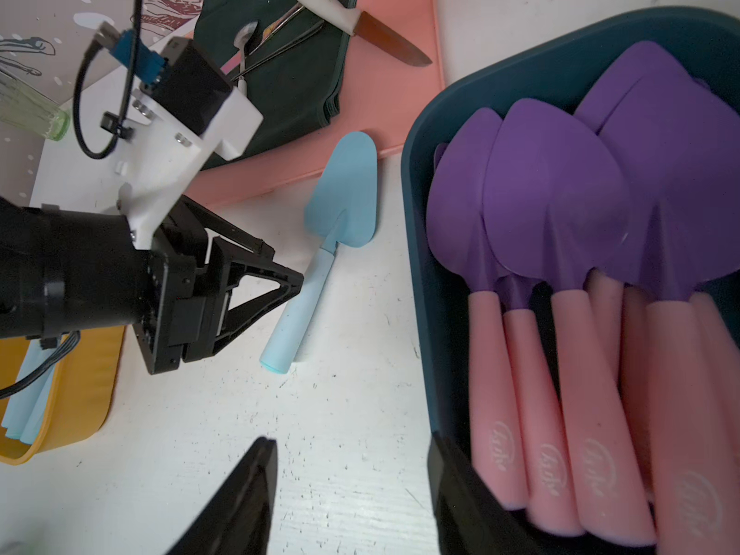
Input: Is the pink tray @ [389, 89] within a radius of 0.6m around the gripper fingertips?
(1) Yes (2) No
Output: 1
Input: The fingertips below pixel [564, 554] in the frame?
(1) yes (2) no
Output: 2
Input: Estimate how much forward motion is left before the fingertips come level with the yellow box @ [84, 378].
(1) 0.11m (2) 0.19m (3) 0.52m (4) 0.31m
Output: 2
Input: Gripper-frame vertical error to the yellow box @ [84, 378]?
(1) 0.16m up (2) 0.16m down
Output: 2
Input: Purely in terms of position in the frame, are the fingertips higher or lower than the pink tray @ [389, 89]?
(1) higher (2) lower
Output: 2
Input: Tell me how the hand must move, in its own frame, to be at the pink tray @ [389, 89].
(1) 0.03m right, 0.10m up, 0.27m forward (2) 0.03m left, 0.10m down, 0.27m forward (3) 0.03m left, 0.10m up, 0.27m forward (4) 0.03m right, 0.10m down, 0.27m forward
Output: 1
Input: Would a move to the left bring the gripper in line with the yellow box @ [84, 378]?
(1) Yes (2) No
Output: 1
